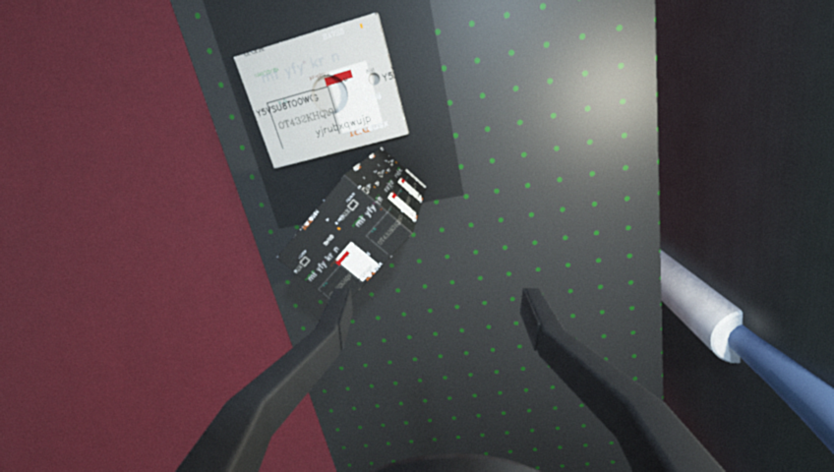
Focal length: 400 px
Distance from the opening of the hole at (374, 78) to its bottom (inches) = 0.3 inches
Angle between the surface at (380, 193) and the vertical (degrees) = 0°
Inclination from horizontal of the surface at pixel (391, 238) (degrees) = 0°
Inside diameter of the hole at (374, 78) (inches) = 0.6 inches
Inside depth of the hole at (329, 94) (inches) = 0.5 inches
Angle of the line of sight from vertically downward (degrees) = 20°
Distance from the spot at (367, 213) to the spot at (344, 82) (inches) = 9.0 inches
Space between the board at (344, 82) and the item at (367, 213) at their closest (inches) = 0.4 inches
